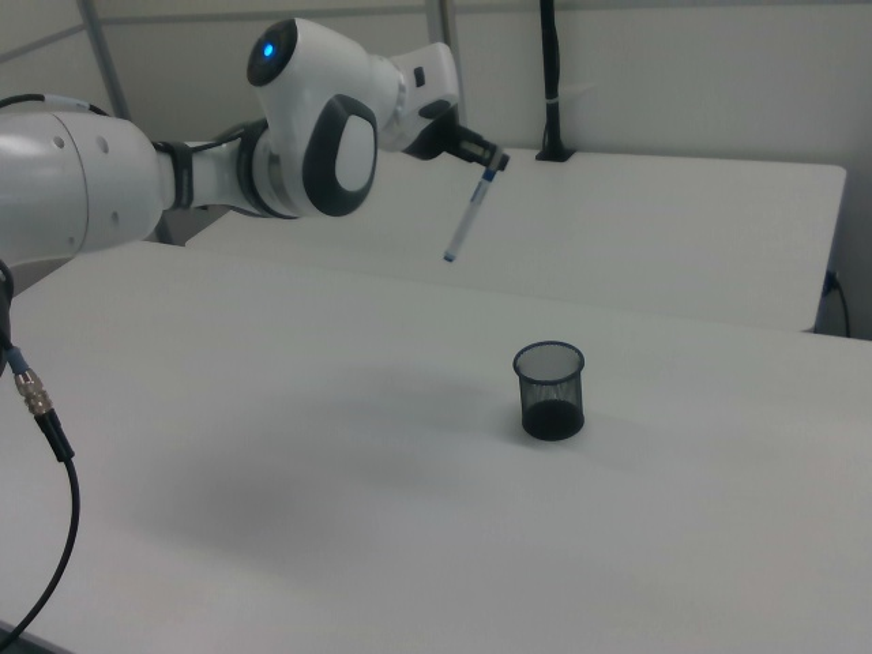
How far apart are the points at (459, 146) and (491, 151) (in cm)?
3.6
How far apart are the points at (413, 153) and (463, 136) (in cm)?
6.1
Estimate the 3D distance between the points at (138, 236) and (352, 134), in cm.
22.7
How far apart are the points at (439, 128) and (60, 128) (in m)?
0.411
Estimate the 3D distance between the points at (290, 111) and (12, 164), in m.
0.264
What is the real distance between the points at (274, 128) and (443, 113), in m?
0.207
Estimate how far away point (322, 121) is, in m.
0.770
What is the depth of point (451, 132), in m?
0.913
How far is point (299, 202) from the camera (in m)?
0.793
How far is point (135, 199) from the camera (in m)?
0.628
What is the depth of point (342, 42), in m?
0.788
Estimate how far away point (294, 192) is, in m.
0.785
